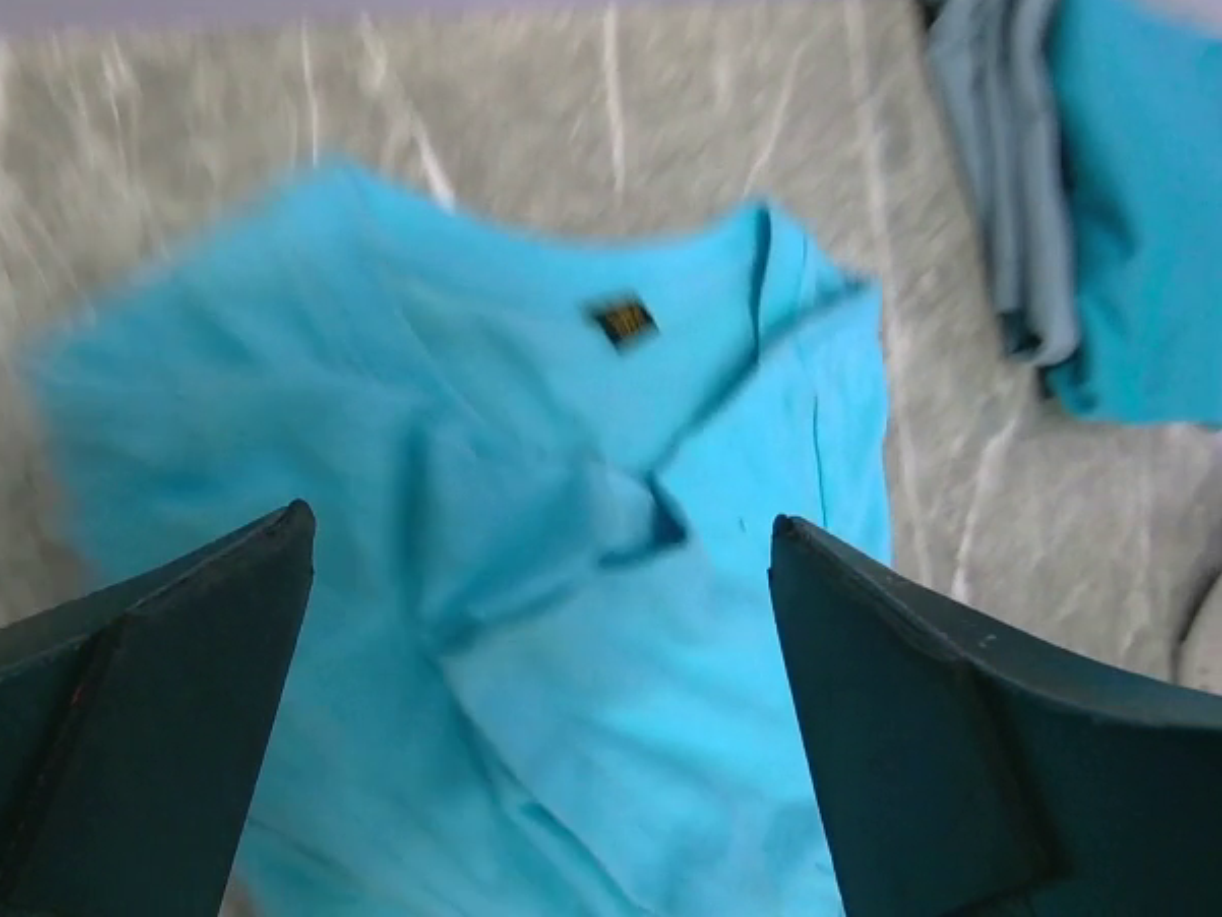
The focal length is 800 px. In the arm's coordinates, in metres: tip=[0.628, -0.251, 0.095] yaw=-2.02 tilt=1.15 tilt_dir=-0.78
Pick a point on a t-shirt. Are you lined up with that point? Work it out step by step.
T-shirt: pixel (547, 440)
Going straight down, the gripper lands at: (403, 534)
Offset right in the picture ≈ 0.045 m
Offset up in the picture ≈ 0.029 m
Picture right, in the arm's axes = (cos(yaw), sin(yaw)) = (cos(-2.02), sin(-2.02)) = (-0.434, -0.901)
Picture up, in the arm's axes = (-sin(yaw), cos(yaw)) = (0.901, -0.434)
Move = offset right × picture right + offset up × picture up = 0.045 × (-0.434, -0.901) + 0.029 × (0.901, -0.434) = (0.007, -0.053) m
Target = tip + move = (0.628, -0.251) + (0.007, -0.053) = (0.635, -0.304) m
Distance to move = √(0.007² + (-0.053)²) = 0.053 m
Lined up (within 0.02 m)? 0.053 ≥ 0.02, so no
